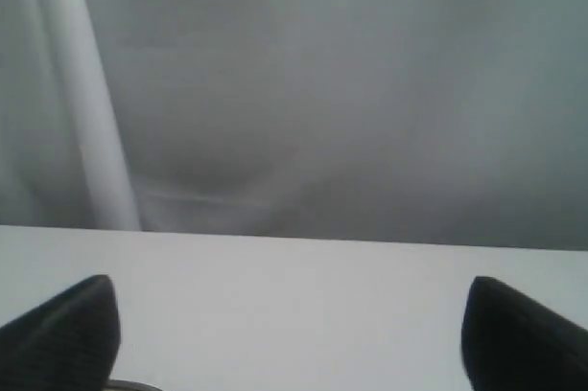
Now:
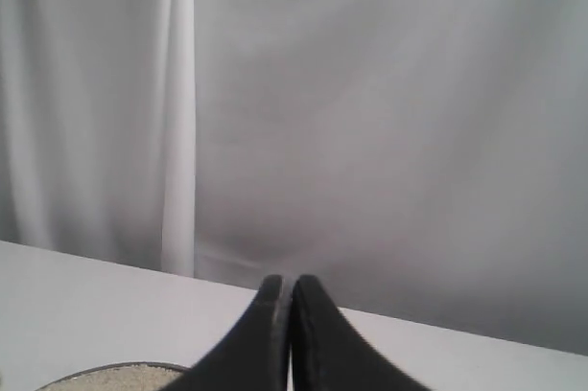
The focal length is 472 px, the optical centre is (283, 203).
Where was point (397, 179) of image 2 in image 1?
[380, 64]
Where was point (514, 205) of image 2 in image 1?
[536, 76]
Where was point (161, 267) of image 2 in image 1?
[95, 220]
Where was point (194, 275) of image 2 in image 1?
[140, 223]
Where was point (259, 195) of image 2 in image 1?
[203, 111]
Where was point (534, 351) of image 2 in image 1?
[578, 259]
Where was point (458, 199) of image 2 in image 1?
[461, 79]
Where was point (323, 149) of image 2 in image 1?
[277, 37]
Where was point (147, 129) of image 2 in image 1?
[32, 42]
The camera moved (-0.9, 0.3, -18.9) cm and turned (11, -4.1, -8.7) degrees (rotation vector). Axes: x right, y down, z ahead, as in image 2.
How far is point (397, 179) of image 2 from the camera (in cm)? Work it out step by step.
Same point in image 1: (380, 64)
Lens distortion: small
Corrected for the turn = (380, 64) rotated by (-11, 4.1, 8.7) degrees = (425, 175)
Parallax in x = 425 − 397 = 28 px
Pixels from centre = 425 − 283 = 142 px
Depth = (focal length × move right − pixels from centre × move ahead) ÷ parallax = (472 × (-0.9) − 142 × (-18.9)) ÷ 28 = (-424.8 − (-2683.8)) ÷ 28 = 2259 ÷ 28 = 80.7 cm
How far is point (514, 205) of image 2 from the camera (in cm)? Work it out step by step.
Same point in image 1: (536, 76)
Lens distortion: small
Corrected for the turn = (536, 76) rotated by (-11, 4.1, 8.7) degrees = (584, 208)
Parallax in x = 584 − 514 = 70 px
Pixels from centre = 584 − 283 = 301 px
Depth = (focal length × move right − pixels from centre × move ahead) ÷ parallax = (472 × (-0.9) − 301 × (-18.9)) ÷ 70 = (-424.8 − (-5688.9)) ÷ 70 = 5264.1 ÷ 70 = 75.2 cm
